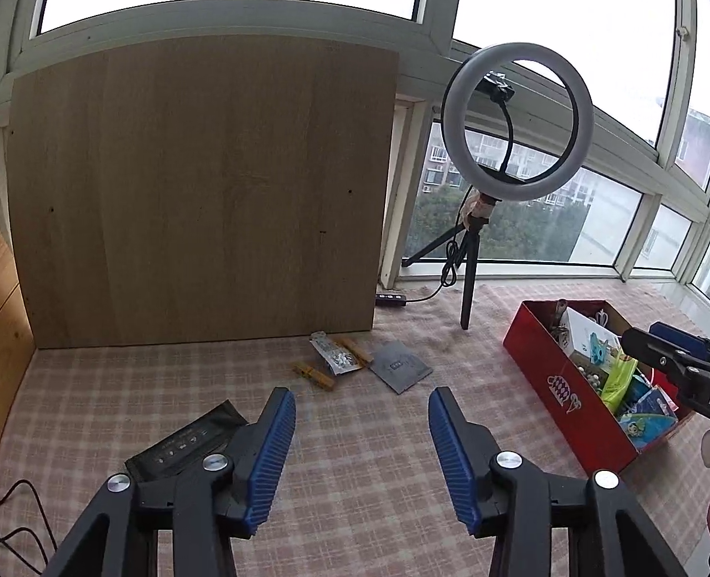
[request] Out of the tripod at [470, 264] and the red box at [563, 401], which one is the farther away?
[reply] tripod
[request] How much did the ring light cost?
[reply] Can't tell from the photo.
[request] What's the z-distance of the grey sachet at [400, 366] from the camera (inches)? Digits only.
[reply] 17.8
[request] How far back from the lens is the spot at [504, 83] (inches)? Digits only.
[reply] 16.6
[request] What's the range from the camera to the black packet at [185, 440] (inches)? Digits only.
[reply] 11.8
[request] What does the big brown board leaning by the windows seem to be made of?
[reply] It seems to be made of wood.
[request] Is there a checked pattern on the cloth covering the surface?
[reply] Yes, the cloth has a checked pattern.
